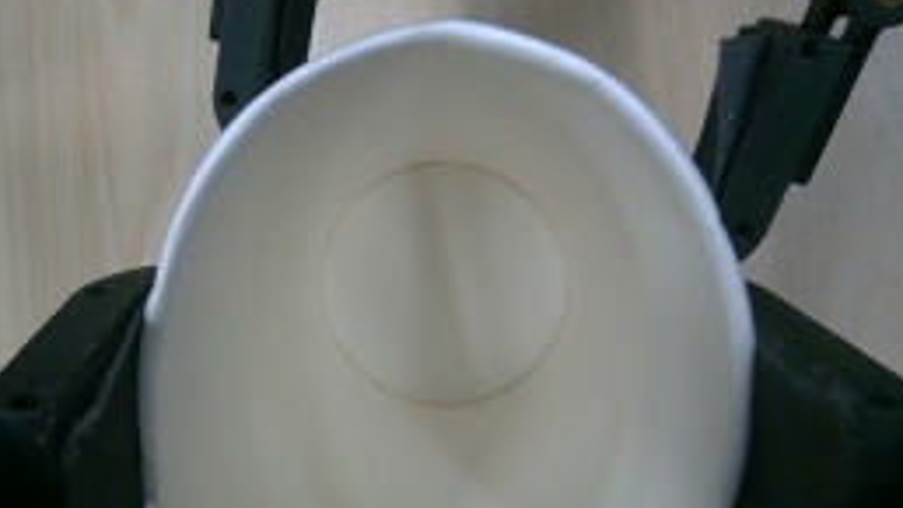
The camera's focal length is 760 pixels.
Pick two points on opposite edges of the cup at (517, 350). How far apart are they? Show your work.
Physical size ≈ 6.2 cm
Edge pixels: (145, 350), (750, 350)
Size in pixels = 750 - 145 = 605 px
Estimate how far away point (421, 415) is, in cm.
11.6
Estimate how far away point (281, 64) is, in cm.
12.7
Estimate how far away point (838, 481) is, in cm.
6.4
